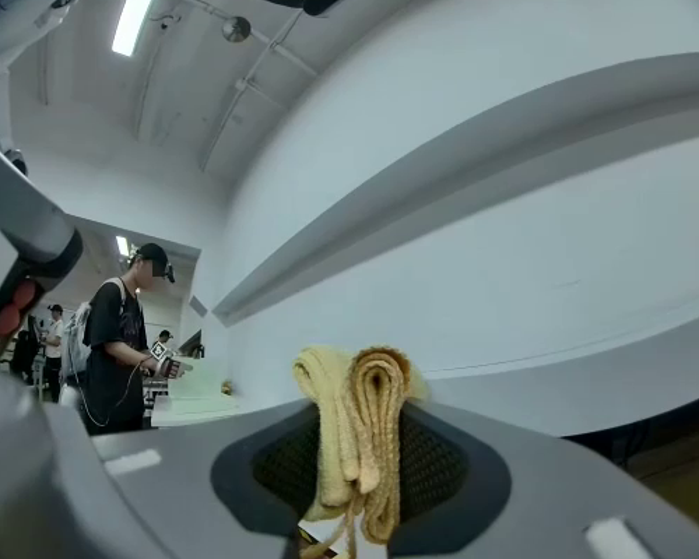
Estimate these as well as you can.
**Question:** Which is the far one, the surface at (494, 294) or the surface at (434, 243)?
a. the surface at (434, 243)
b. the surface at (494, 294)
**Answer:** a

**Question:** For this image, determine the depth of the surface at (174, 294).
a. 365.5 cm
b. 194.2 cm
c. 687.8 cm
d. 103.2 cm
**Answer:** a

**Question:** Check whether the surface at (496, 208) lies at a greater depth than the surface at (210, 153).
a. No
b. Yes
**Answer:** a

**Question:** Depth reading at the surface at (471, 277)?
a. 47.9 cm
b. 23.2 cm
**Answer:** a

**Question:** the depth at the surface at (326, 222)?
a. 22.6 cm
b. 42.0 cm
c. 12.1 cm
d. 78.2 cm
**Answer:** d

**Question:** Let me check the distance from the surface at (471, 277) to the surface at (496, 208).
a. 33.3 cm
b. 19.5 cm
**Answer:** b

